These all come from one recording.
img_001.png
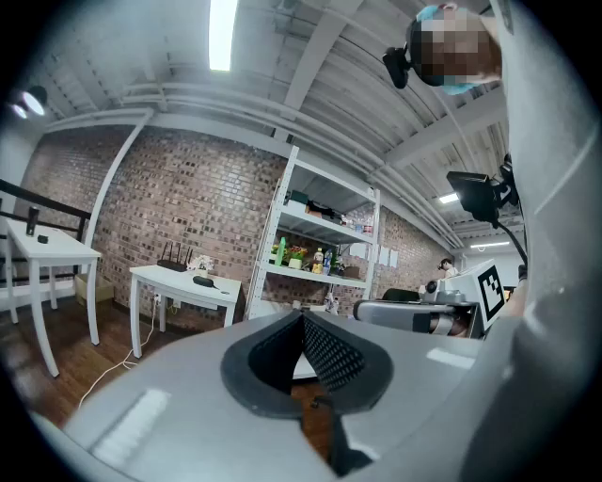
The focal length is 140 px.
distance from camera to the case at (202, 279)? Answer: ~0.90 m
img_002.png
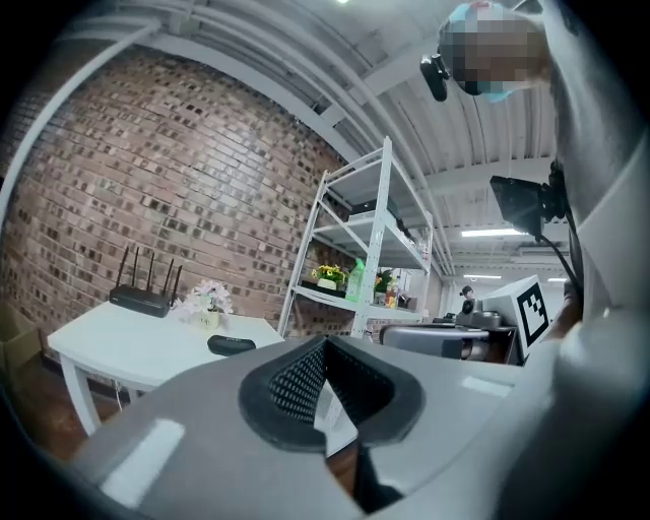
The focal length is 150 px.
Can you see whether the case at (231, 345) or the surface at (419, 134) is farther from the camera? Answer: The surface at (419, 134)
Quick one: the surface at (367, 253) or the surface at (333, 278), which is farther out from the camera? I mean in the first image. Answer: The surface at (367, 253)
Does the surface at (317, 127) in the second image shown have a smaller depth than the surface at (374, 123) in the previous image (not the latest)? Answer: Yep
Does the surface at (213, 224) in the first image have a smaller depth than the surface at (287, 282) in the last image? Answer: Nope
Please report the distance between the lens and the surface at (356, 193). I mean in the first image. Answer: ~1.27 m
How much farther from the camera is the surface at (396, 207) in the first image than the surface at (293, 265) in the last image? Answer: 1.38 m
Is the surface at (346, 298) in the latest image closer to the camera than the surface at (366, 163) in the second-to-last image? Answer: Yep
